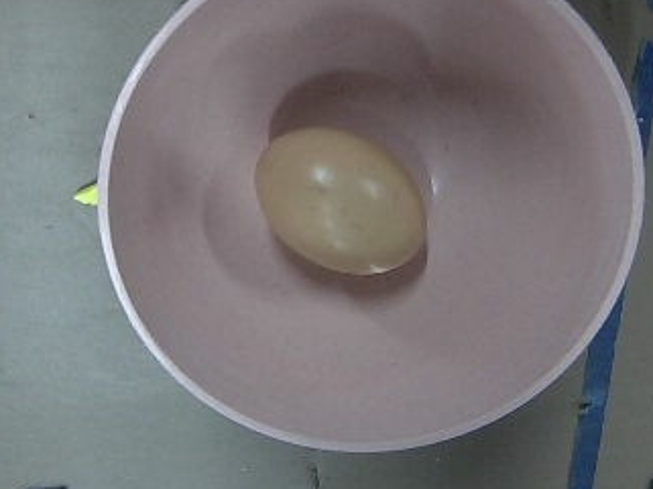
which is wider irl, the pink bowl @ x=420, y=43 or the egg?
the pink bowl
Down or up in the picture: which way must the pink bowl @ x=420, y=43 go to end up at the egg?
down
